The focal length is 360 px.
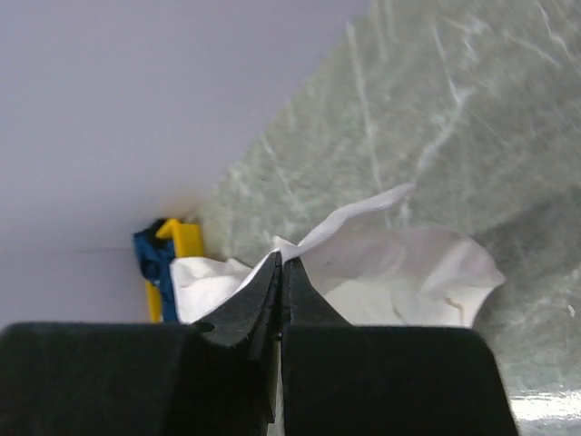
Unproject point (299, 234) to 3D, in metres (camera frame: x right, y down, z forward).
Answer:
(0.002, 0.030, 0.576)

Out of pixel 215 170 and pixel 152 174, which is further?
pixel 215 170

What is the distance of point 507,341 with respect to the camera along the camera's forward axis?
1.132ft

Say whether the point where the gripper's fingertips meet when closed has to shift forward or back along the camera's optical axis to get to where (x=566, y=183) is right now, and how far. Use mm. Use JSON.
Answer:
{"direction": "forward", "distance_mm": 159}

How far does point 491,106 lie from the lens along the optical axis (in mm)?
354

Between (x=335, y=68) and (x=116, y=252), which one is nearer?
(x=335, y=68)

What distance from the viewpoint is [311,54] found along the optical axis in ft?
1.72

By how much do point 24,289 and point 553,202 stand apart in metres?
1.02

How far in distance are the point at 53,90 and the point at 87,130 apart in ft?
0.29

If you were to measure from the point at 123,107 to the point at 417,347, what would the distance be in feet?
1.90

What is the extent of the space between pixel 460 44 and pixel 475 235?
0.20 metres

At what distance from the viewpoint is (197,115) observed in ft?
1.90

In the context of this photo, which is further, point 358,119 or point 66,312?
point 66,312

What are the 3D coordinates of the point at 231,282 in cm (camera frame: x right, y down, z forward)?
(-12.7, 12.7, 67.8)

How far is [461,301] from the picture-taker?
335 millimetres

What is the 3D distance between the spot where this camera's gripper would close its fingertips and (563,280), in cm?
29.1

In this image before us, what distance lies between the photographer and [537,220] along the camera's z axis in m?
0.33

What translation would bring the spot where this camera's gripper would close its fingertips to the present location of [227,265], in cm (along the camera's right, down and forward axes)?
(-13.9, 8.3, 58.3)

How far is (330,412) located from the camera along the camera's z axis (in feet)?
0.10

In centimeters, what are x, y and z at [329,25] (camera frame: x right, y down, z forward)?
(4.4, -26.2, 48.9)

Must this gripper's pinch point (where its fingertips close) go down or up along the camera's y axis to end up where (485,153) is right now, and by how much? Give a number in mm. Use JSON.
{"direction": "up", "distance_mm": 81}

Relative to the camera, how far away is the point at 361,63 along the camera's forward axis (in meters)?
0.48

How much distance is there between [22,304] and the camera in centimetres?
80.5

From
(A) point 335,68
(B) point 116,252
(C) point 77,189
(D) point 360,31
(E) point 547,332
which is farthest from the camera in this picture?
(B) point 116,252

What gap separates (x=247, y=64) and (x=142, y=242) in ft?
1.92

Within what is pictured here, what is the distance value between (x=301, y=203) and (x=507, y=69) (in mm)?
325

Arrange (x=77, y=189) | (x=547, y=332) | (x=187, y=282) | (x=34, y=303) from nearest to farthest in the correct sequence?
(x=547, y=332) < (x=77, y=189) < (x=187, y=282) < (x=34, y=303)
